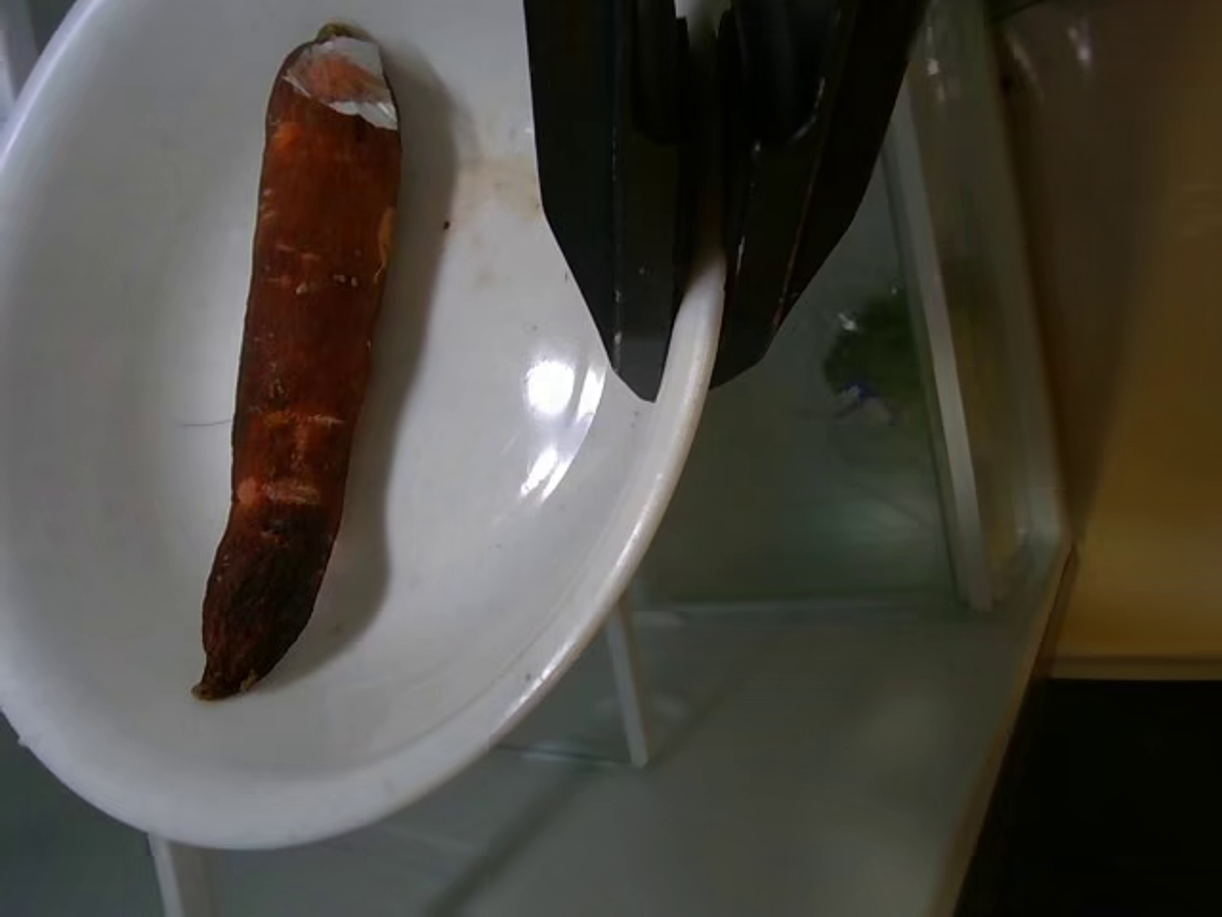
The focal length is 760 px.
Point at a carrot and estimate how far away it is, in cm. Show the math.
Pixel: (329, 190)
Endpoints: (241, 359), (368, 375)
Apparent size = √((368 - 241)² + (375 - 359)²) = 128 px
Actual size ≈ 2.2 cm
Distance from the camera = focal length · actual size / apparent size = 760 · 2.2 / 128 = 13.1 cm
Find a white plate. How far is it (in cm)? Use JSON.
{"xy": [510, 486], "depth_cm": 12.8}
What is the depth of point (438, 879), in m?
0.27
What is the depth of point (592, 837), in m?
0.28
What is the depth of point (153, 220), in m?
0.17
